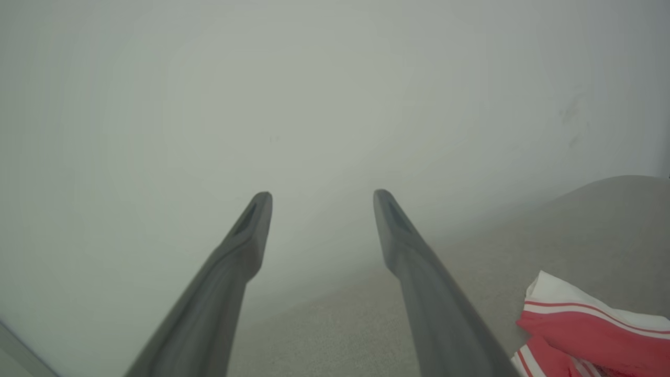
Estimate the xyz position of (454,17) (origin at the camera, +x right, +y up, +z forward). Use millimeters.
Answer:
(240, 328, 502)

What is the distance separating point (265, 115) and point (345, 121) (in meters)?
0.156

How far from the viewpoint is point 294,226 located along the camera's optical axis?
1.843 feet

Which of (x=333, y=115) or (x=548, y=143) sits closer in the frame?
(x=333, y=115)

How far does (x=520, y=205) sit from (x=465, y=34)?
45.8 cm

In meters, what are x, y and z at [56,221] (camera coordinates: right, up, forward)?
(-0.541, -0.081, 0.464)

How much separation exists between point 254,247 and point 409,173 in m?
0.533

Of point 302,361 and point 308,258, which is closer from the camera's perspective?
point 302,361

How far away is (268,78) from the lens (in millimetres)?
470

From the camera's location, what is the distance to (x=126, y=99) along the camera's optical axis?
433 mm

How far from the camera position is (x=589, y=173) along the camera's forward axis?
68.6 cm

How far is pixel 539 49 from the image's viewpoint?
55.4 centimetres

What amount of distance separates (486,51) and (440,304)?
25.00 inches

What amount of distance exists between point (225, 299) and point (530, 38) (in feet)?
2.449

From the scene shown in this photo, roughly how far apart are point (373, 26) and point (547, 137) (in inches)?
20.30

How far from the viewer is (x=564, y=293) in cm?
28.9

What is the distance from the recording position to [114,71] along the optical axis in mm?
417

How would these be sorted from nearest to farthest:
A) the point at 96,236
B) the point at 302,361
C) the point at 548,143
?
the point at 302,361
the point at 96,236
the point at 548,143

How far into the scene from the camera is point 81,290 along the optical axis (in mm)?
514

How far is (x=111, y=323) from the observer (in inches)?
21.58

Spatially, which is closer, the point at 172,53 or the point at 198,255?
the point at 172,53

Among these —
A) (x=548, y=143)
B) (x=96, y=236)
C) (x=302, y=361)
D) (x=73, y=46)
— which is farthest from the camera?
(x=548, y=143)

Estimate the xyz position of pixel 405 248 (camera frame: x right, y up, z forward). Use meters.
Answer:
(0.021, -0.020, 0.076)
